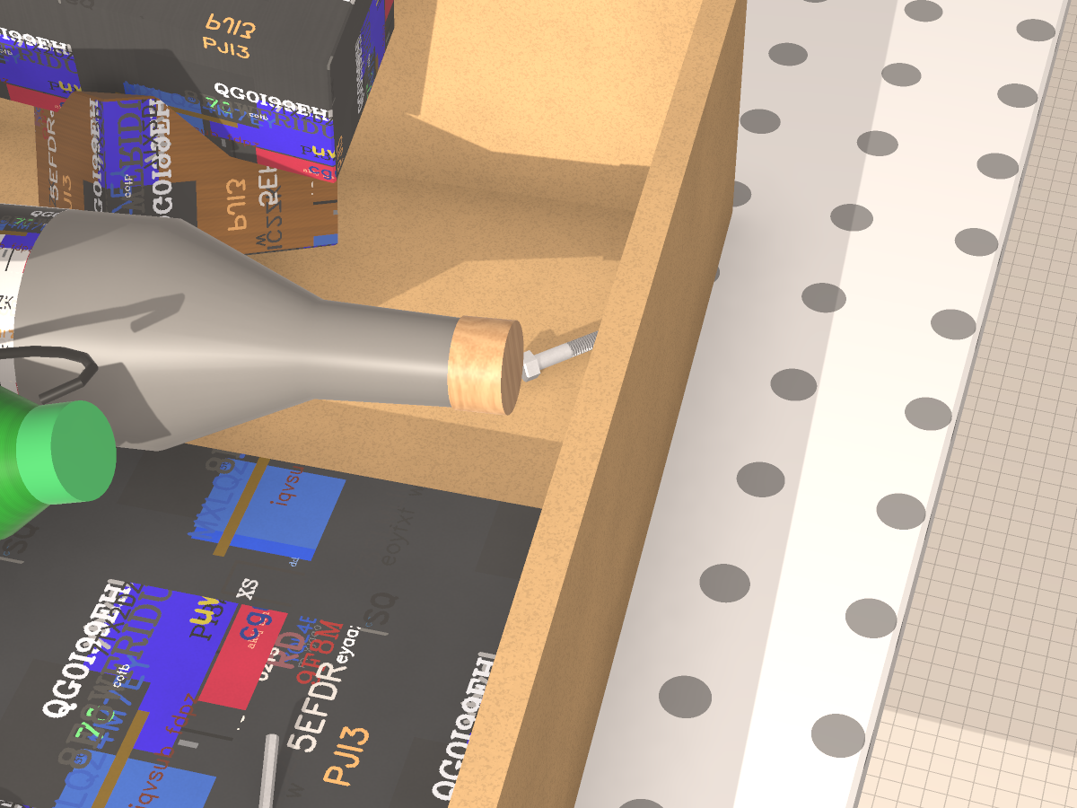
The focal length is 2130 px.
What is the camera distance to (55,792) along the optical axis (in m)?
0.620

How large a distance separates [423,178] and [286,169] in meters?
0.109

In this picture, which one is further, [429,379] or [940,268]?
[940,268]

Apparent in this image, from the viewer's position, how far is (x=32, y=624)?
66.5 cm

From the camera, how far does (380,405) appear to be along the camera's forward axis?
76.2 cm

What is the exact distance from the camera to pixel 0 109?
0.878 metres

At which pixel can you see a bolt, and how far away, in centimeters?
[556, 355], 76.9 centimeters

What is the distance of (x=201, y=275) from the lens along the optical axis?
2.188 ft

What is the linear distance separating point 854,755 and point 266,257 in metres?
0.307

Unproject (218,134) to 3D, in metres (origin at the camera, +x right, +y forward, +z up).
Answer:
(-0.111, 0.742, 0.094)

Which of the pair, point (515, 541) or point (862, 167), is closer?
point (515, 541)

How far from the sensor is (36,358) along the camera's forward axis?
26.15 inches

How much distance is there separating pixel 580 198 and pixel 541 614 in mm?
326

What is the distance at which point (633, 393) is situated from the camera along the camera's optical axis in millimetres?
628

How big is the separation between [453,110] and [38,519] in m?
0.236

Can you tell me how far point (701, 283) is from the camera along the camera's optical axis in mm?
767

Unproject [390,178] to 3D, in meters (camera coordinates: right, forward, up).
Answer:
(-0.059, 0.853, 0.090)
